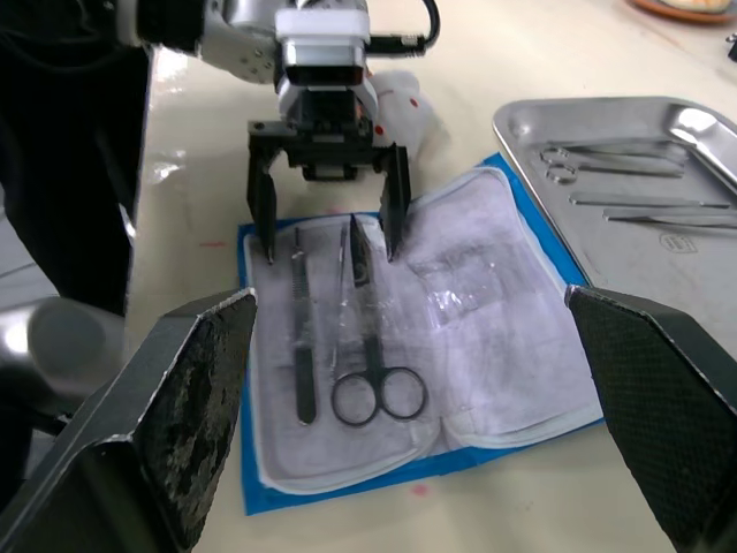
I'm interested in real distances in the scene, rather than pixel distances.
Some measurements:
A straight line from the point at x=422, y=236 to the point at x=164, y=97 would be 276 mm long.
Relative to the camera, the point at x=321, y=95 sits at a depth of 260 mm.
For the point at x=380, y=404 versus the point at x=164, y=97, the deeper object is the point at x=164, y=97.
The actual distance between the point at x=356, y=439 and the point at x=321, y=95 is close to 188 mm.
In camera coordinates, the point at x=310, y=449 has a depth of 192 mm.
